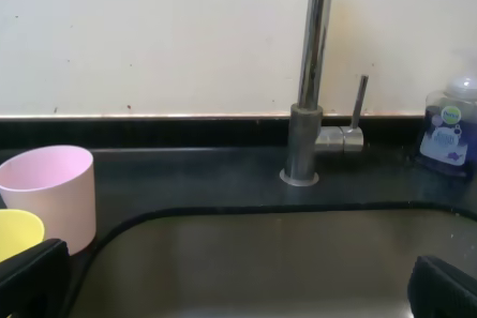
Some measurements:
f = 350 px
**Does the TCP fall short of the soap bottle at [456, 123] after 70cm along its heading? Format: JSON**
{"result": false}

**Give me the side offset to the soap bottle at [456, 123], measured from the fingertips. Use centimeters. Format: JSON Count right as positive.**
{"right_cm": 24}

